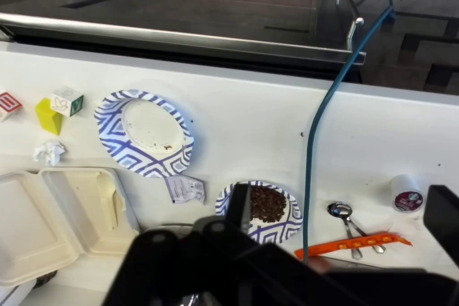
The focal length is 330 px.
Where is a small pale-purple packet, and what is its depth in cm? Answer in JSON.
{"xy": [185, 189], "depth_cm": 58.9}
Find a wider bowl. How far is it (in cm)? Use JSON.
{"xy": [116, 129], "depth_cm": 51.8}
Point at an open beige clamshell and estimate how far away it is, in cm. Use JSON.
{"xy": [27, 219], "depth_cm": 63.6}
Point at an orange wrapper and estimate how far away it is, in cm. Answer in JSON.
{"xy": [362, 241], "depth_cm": 59.2}
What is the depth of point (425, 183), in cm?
51.7
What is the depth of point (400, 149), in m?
0.49
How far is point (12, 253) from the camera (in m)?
0.65
